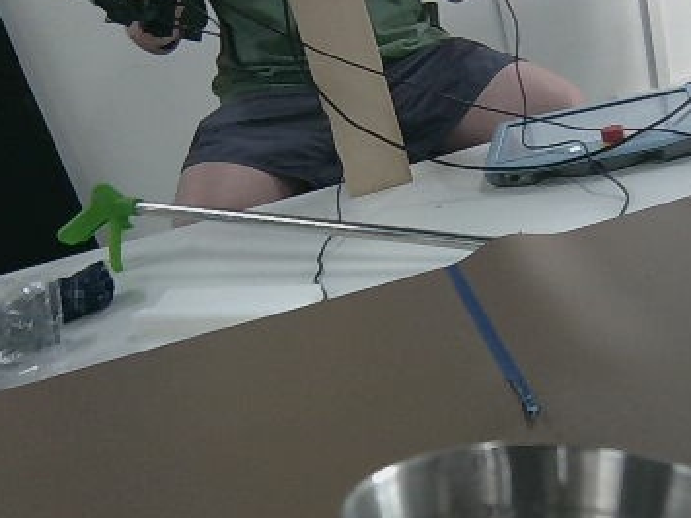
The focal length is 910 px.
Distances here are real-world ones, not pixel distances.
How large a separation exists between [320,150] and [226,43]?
309 mm

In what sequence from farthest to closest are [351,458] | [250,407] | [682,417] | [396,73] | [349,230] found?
[396,73], [349,230], [250,407], [351,458], [682,417]

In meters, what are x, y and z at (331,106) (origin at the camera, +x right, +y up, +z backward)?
(-0.017, 0.206, -1.255)

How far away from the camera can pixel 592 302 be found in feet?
1.918

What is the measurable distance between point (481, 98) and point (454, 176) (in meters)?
0.291

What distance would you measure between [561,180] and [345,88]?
0.325m

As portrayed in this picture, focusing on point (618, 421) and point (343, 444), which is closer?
point (618, 421)

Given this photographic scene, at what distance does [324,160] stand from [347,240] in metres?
0.411

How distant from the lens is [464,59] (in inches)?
61.51

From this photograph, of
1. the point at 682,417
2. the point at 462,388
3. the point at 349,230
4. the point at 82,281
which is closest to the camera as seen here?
the point at 682,417

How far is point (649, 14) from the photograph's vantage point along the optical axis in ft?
8.533

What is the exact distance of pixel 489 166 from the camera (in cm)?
116.9

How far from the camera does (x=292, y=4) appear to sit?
4.023 feet

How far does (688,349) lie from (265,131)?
1.100 metres

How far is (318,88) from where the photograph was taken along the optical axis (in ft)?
4.122

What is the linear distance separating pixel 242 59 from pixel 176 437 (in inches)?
46.69

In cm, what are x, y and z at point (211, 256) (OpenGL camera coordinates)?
(-17.5, 0.3, -123.0)

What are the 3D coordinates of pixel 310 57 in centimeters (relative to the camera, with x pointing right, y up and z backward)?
(-4.4, 26.8, -124.8)

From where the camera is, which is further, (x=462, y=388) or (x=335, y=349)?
(x=335, y=349)

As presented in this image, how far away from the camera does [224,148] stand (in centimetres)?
149.6

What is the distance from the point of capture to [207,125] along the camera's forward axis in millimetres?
1543

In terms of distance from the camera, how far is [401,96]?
159.1cm

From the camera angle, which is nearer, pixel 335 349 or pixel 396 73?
pixel 335 349
